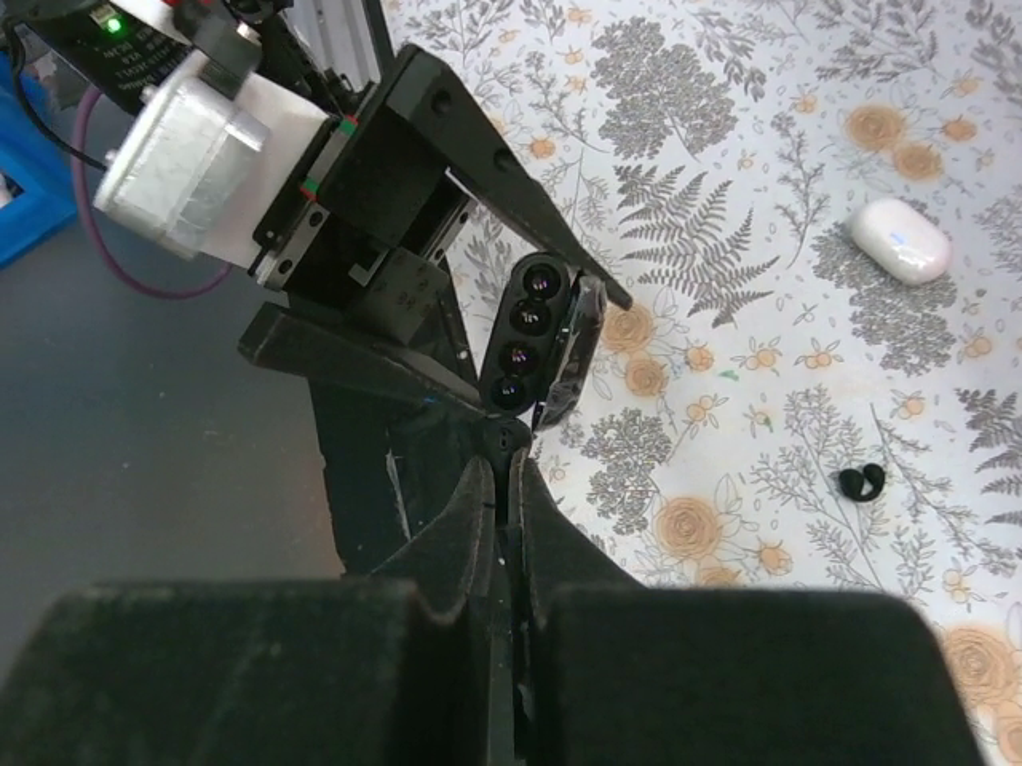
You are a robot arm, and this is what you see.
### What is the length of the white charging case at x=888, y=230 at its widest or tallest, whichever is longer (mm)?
65 mm

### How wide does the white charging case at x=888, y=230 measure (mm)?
40 mm

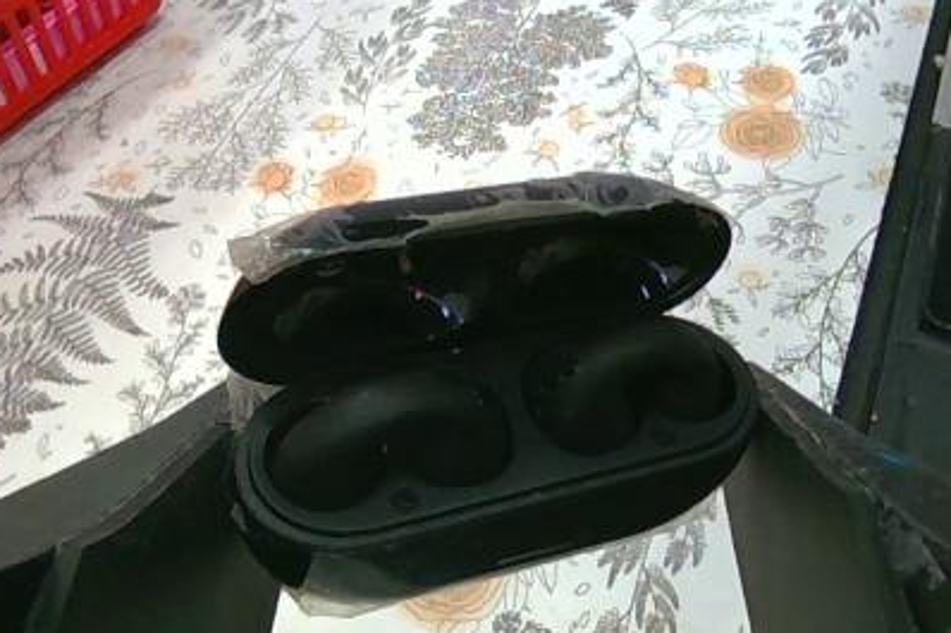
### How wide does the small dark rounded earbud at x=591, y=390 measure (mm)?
12 mm

